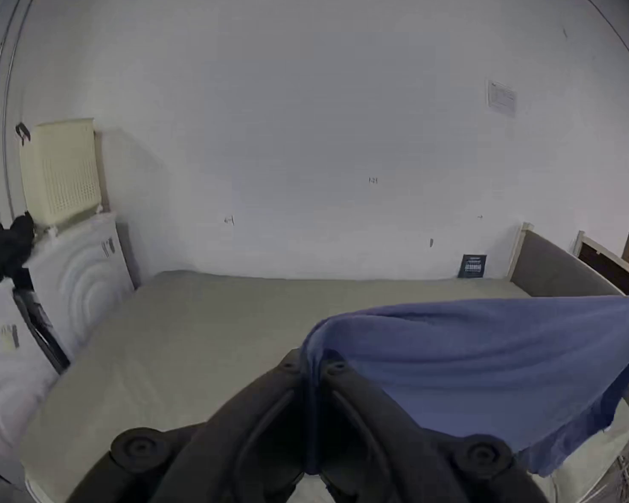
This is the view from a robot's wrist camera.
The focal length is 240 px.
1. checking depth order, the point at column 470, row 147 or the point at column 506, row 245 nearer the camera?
the point at column 470, row 147
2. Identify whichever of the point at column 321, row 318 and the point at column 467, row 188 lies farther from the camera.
the point at column 467, row 188
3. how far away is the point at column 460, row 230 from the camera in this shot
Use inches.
roughly 43 inches
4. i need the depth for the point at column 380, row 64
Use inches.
roughly 31 inches
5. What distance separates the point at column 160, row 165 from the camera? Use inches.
roughly 37 inches
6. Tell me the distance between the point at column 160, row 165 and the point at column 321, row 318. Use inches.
roughly 39 inches
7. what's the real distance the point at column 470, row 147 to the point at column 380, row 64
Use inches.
roughly 22 inches
